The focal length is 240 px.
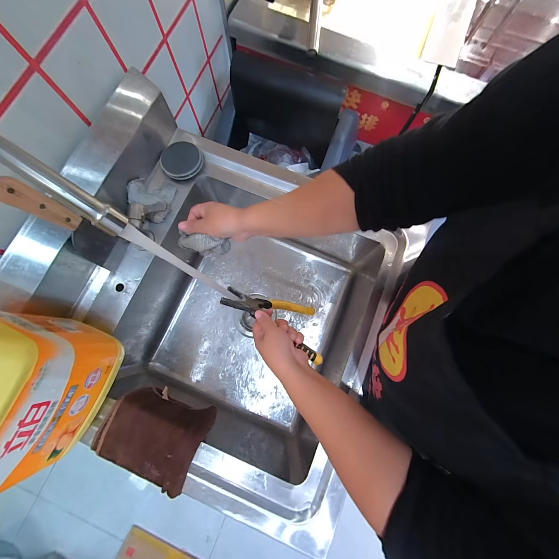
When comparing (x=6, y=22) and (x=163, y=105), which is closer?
(x=6, y=22)

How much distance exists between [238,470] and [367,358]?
0.284 metres

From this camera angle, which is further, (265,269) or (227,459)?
(265,269)

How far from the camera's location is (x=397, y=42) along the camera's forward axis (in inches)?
30.52

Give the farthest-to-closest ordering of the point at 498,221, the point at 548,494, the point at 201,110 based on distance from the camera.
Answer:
the point at 201,110, the point at 498,221, the point at 548,494

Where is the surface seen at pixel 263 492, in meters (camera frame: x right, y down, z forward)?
(-0.025, 0.343, 0.391)

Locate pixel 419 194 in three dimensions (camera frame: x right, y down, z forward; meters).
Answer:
(0.154, -0.094, 0.268)

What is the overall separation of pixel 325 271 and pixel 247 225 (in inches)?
13.59

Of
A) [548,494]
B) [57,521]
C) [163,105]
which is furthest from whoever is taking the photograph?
[57,521]

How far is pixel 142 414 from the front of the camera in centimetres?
40.8

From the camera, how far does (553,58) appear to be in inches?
6.81

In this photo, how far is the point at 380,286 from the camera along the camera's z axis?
1.528ft

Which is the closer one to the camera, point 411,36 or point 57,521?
point 411,36

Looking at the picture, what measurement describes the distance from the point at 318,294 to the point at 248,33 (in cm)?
66.4

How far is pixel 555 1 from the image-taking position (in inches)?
25.10

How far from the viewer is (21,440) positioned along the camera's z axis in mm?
274

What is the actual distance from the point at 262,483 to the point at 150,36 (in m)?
0.824

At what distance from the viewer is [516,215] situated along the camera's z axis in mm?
171

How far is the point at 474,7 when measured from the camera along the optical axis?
69.3 cm

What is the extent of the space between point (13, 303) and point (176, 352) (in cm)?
33.7

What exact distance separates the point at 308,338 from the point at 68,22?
27.04 inches

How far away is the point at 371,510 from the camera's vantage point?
23.4cm

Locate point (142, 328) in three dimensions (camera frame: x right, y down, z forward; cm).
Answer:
(-30.3, 10.9, 53.8)
